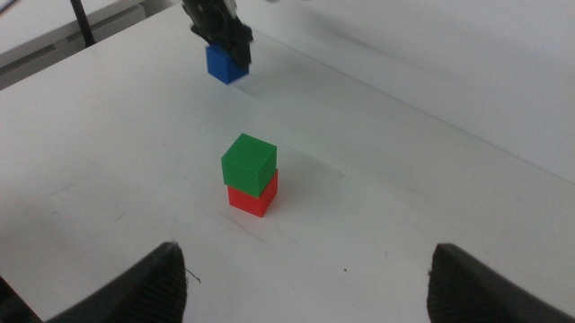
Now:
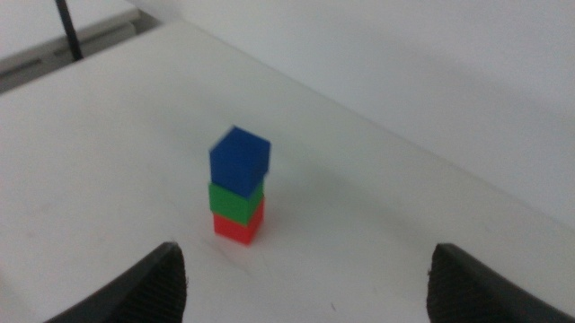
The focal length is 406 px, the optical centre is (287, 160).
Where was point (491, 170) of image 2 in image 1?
[502, 134]
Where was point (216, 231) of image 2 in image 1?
[231, 204]
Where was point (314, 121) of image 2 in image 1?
[323, 93]
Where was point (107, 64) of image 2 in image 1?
[118, 46]
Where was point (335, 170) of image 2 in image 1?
[345, 140]
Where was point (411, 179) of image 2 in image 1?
[421, 147]
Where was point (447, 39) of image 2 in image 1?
[454, 2]
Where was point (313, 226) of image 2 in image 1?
[324, 196]
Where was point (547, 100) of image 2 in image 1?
[557, 61]
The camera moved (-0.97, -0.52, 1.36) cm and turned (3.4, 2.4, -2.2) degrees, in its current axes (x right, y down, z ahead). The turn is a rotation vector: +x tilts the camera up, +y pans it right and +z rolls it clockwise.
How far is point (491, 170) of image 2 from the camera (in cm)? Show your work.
Same point in image 1: (502, 134)
Lens distortion: small
With the camera's turn undone = (502, 134) rotated by (-3.4, -2.4, 2.2) degrees = (481, 166)
Parallax in x = 481 - 491 = -10 px
Pixels from centre = 481 - 287 = 194 px
Depth = (focal length * move right - pixels from centre * move ahead) / parallax = (406 * (-0.97) - 194 * 1.36) / (-10) = (-393.82 - 263.84) / (-10) = -657.66 / (-10) = 65.8 cm
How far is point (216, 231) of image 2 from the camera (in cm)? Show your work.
Same point in image 1: (231, 204)
Lens distortion: small
With the camera's turn undone = (231, 204) rotated by (-3.4, -2.4, 2.2) degrees = (211, 226)
Parallax in x = 211 - 216 = -5 px, too small to triangulate
Estimated depth ~ 53.9 cm
